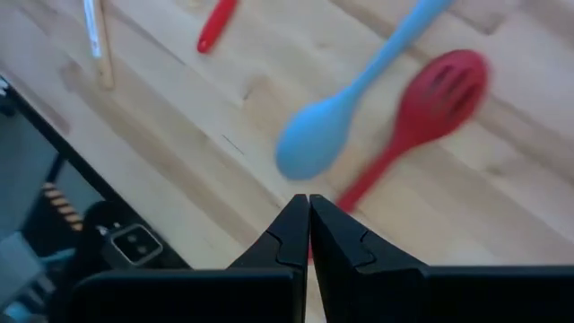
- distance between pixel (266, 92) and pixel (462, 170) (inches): 7
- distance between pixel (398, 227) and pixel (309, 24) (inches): 8
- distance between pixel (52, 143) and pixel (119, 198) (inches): 5
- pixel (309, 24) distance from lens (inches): 11
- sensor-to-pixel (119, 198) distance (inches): 15
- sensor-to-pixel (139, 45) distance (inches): 13
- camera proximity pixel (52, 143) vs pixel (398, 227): pixel (398, 227)
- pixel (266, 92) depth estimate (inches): 12
